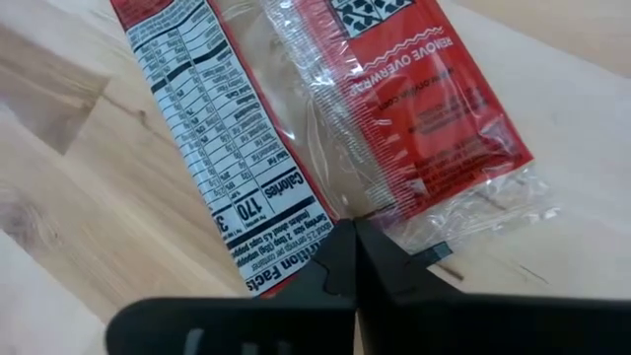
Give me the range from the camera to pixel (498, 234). Estimated at 3.8 in.
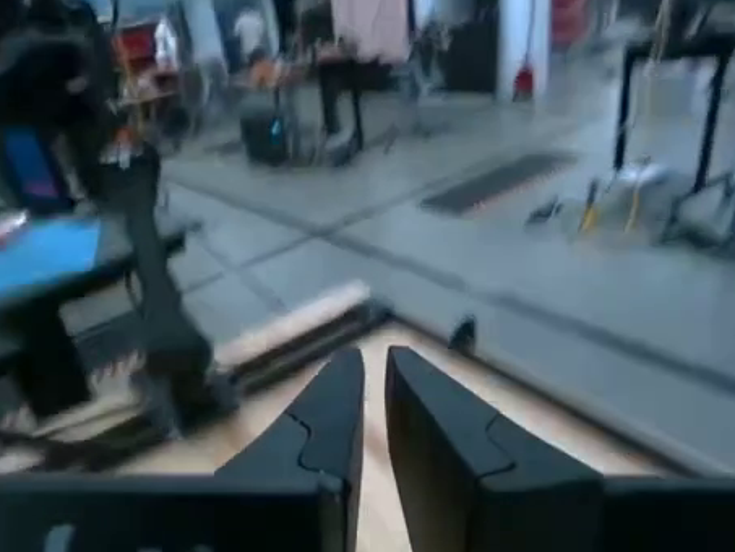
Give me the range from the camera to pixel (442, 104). Estimated at 265.5 in.
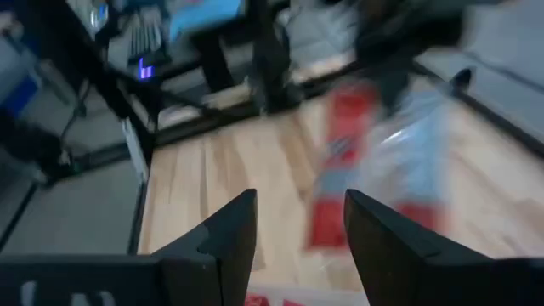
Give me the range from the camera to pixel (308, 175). Estimated at 21.8 in.
